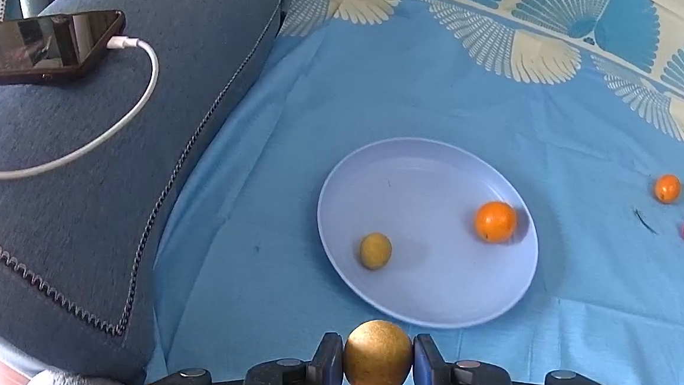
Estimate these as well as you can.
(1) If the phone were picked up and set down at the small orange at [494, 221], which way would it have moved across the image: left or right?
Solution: right
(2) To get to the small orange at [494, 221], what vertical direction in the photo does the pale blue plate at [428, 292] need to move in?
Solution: up
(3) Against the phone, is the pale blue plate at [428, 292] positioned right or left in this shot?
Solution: right
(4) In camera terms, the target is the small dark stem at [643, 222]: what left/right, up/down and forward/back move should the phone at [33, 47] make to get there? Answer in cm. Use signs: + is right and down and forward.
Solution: [56.7, 12.1, 23.1]
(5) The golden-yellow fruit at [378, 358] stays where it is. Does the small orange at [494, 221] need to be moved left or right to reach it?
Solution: left
